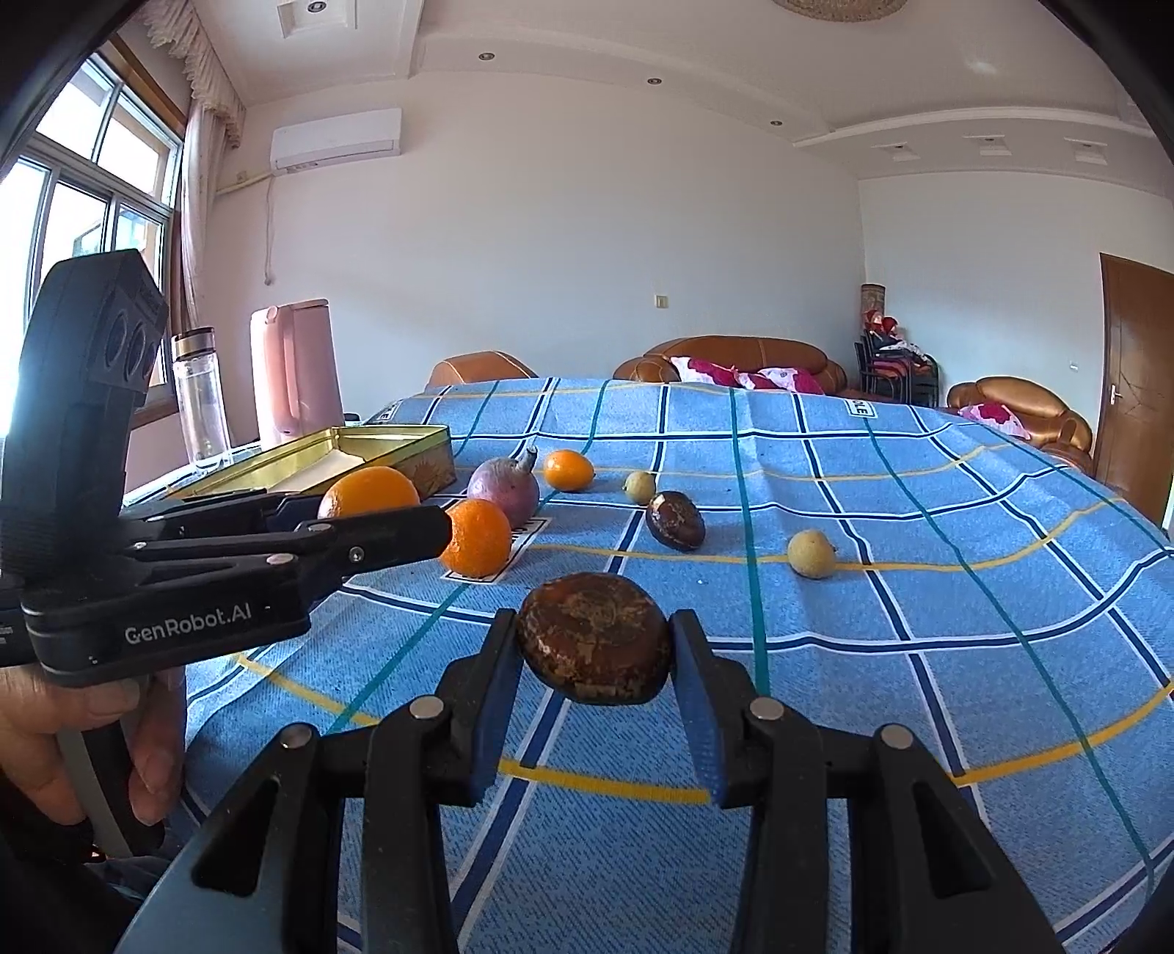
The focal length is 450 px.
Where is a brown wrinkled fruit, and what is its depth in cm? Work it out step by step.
Pixel: (595, 639)
Opposite edges: (517, 639), (670, 639)
Size in pixels = 670 − 517 = 153 px
True size ≈ 3.7 cm
Distance from the camera = focal length × true size ÷ size in pixels = 450 × 3.7 ÷ 153 = 10.9 cm
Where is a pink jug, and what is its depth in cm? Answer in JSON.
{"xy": [294, 379], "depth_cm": 47.2}
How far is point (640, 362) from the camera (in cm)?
271.7
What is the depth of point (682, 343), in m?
2.82
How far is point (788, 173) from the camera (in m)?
2.86
